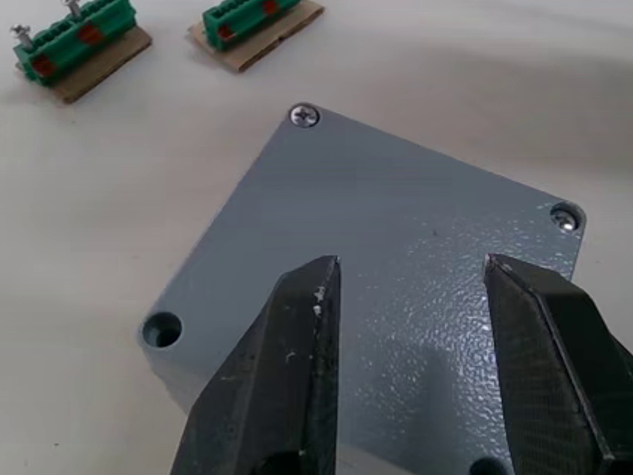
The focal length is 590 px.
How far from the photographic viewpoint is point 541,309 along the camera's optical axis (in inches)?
2.85

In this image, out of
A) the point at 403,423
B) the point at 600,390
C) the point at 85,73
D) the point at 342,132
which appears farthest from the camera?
the point at 85,73

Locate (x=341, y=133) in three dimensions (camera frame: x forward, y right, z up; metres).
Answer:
(0.142, 0.006, 0.025)

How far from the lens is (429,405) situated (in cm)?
10.7

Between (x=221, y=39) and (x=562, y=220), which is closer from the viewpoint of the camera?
(x=562, y=220)

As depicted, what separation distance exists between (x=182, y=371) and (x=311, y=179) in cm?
5.0

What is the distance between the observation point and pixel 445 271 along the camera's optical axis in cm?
12.2

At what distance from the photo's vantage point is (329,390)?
76 millimetres

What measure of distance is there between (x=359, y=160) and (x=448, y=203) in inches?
0.91

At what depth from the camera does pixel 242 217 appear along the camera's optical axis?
129 mm

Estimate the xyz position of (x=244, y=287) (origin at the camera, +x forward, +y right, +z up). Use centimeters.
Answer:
(12.0, -1.4, -1.0)

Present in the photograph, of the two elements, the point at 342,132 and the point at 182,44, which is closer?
the point at 342,132

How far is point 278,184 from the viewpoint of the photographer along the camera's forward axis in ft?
0.438

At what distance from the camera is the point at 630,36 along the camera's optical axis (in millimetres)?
256

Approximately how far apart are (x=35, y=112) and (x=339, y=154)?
0.464 ft

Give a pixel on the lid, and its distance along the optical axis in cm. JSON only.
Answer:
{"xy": [372, 283], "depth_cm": 12.1}

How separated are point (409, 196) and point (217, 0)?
0.167 meters

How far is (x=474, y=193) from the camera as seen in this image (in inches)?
5.23
